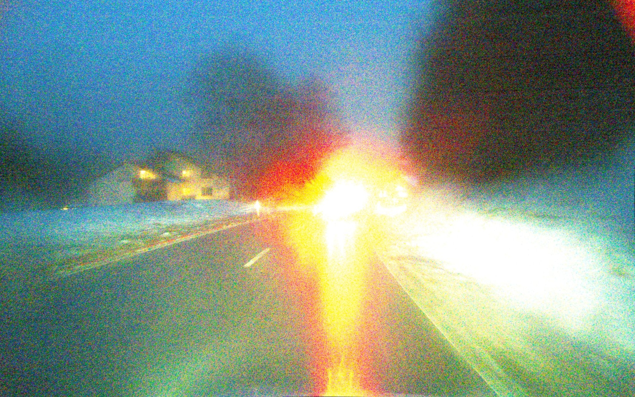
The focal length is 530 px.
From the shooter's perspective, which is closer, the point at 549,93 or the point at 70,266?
the point at 70,266

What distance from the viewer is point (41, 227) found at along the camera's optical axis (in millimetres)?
14863

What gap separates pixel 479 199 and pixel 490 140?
11.9 ft

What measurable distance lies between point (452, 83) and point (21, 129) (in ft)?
136

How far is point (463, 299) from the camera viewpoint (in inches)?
295

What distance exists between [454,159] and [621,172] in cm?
2096

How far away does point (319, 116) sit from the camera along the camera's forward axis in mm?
61752

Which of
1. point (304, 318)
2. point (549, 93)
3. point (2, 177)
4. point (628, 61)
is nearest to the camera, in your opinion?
point (304, 318)

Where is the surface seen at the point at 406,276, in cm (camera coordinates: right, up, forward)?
(162, -149, 1032)

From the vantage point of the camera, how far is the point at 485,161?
21182 millimetres

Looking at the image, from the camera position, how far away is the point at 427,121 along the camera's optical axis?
35888 mm

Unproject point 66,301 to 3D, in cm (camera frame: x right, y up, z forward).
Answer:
(-366, -144, 764)

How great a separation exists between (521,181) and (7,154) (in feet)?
149

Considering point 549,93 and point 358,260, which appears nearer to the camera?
point 358,260

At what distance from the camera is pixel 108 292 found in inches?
325

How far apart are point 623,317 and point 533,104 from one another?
13297mm

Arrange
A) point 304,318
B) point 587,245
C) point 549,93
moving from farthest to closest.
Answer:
point 549,93 → point 587,245 → point 304,318

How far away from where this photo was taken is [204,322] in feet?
21.2

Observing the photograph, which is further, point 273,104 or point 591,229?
point 273,104

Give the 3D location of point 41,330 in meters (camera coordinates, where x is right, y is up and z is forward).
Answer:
(-3.16, -1.45, 6.00)

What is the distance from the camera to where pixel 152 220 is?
22.5 metres

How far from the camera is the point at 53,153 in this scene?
50292mm

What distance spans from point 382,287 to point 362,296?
791 mm
